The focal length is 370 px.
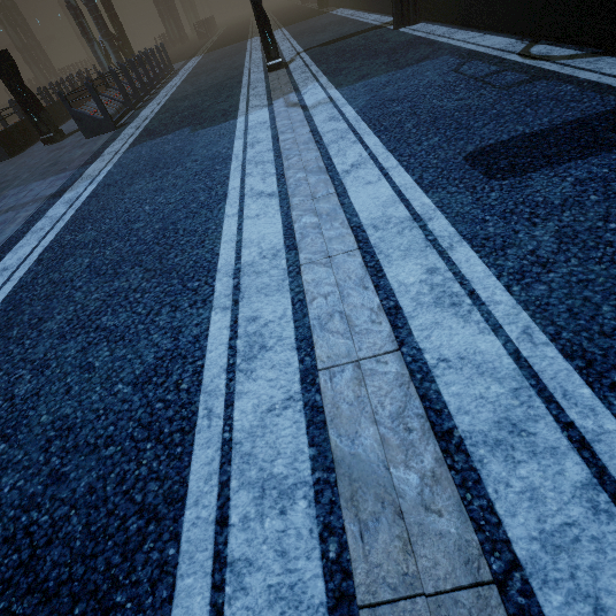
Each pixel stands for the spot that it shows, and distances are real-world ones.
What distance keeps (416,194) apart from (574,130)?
1900mm

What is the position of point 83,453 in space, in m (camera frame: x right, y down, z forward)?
(-1.49, 0.97, 2.44)

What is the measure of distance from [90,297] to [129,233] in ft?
4.38

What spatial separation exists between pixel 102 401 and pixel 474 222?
335cm

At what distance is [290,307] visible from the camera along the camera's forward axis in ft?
9.99

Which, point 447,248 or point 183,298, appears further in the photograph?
point 183,298

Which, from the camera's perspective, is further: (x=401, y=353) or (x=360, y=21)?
(x=360, y=21)

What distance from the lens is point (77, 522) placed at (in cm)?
209

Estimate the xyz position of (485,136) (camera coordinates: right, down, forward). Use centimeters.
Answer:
(213, -205, 440)

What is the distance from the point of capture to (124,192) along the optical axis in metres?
6.36

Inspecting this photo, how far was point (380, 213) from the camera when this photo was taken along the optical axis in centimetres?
372

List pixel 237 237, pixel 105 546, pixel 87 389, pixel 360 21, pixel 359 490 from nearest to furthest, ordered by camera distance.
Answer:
pixel 359 490 → pixel 105 546 → pixel 87 389 → pixel 237 237 → pixel 360 21

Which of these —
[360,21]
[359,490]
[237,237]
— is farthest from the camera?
[360,21]

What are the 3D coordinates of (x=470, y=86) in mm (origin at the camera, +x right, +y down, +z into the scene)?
(2578, -3501, 5842)

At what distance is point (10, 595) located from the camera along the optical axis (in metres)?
1.88

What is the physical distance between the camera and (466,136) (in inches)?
179

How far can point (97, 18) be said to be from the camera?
60.3 feet

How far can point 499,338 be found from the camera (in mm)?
2272

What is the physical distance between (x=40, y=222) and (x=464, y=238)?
6.76 meters

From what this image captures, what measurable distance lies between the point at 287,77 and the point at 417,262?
9.37 metres

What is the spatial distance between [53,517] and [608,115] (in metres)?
6.10

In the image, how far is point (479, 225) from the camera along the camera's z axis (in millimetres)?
3153

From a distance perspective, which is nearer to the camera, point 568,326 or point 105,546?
point 105,546
